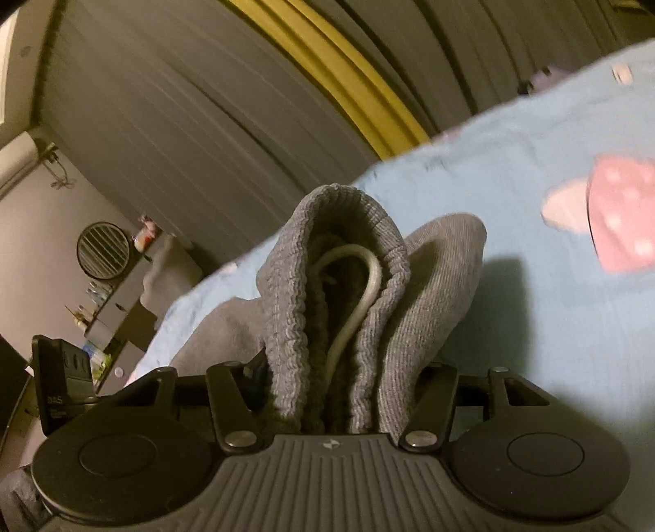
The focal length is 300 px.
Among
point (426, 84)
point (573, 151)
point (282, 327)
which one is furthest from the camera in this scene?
point (426, 84)

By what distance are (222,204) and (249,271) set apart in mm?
1098

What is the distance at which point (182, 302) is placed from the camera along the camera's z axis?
0.850 m

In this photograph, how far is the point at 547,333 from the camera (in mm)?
153

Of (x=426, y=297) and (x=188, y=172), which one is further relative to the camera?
(x=188, y=172)

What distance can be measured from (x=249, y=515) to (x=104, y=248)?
2463 millimetres

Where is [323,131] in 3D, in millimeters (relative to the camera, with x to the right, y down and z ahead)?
(-31, -599, 1155)

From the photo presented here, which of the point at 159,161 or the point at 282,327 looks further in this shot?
the point at 159,161

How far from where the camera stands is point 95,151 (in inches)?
56.48

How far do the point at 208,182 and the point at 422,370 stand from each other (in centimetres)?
163.3

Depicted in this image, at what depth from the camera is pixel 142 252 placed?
200.9cm

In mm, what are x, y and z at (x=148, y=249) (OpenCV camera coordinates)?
(-1289, -193, 1883)

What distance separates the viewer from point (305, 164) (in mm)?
1293

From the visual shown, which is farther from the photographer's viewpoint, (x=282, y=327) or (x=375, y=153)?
(x=375, y=153)

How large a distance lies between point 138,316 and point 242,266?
1.372 m

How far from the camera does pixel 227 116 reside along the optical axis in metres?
1.184

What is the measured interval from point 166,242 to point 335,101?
126.9 cm

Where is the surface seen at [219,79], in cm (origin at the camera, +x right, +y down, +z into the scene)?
(-48.0, -85.0, 105.2)

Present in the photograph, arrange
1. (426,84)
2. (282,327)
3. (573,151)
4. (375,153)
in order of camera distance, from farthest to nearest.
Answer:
(375,153) → (426,84) → (573,151) → (282,327)

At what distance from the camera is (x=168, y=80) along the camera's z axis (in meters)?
1.056

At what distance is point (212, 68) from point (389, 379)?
1406 mm

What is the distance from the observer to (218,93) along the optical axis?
3.621 ft

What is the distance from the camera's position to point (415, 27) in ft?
2.583
